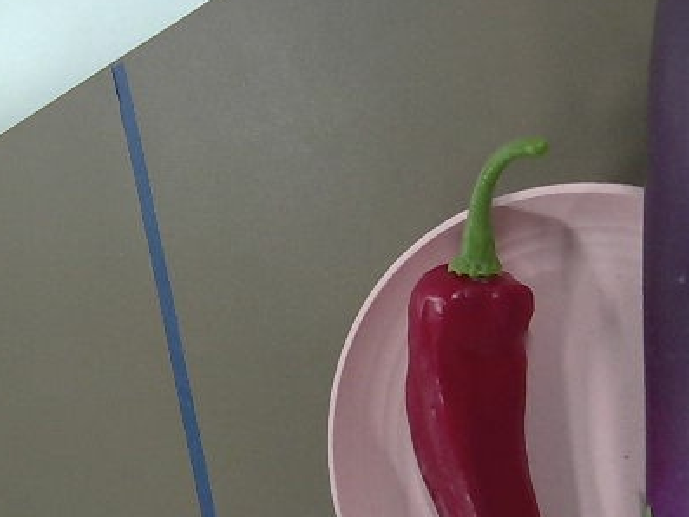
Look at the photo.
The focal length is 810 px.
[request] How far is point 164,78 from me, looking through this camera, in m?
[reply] 0.412 m
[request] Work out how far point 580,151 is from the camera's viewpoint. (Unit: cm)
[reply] 29.0 cm
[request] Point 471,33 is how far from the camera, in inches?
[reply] 12.3 in
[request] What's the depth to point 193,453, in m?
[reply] 0.413 m
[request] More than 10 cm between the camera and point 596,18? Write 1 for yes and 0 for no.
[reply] 1
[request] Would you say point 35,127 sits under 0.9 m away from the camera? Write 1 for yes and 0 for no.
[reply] 1
